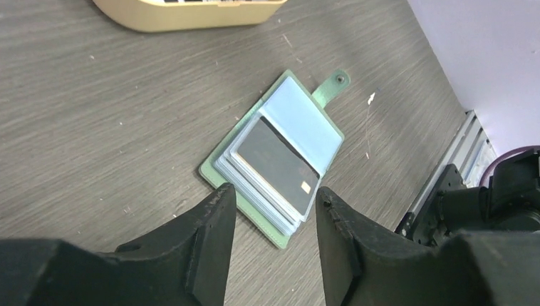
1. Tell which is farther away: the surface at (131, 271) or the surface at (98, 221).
the surface at (98, 221)
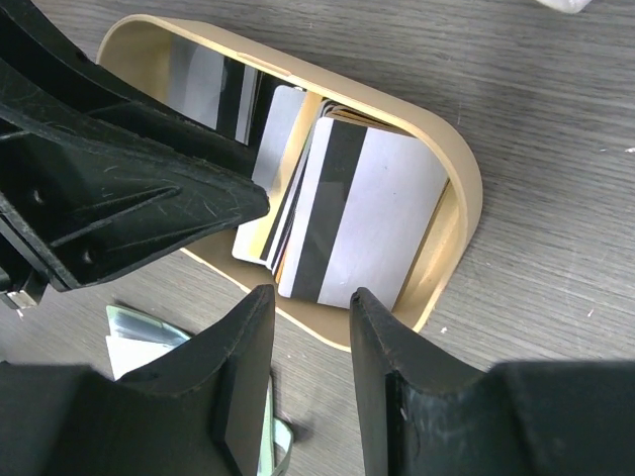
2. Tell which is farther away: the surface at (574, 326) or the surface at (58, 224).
the surface at (574, 326)
